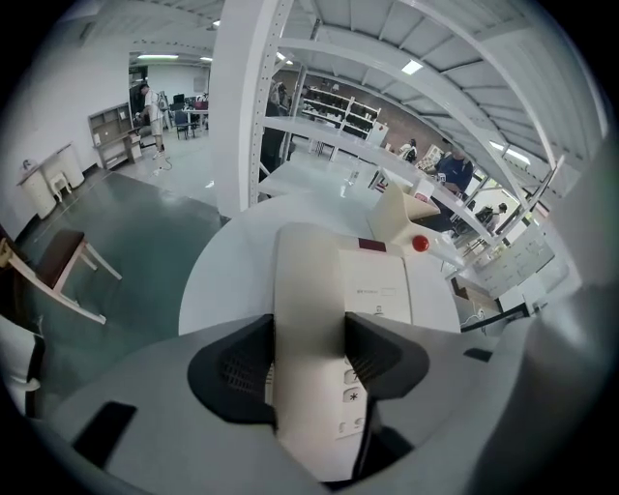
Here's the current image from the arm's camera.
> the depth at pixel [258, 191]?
About 39.5 inches.
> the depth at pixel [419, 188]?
About 9.8 inches.
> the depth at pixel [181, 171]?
About 65.9 inches.
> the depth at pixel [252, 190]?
About 39.4 inches.
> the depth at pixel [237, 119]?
About 21.8 inches.
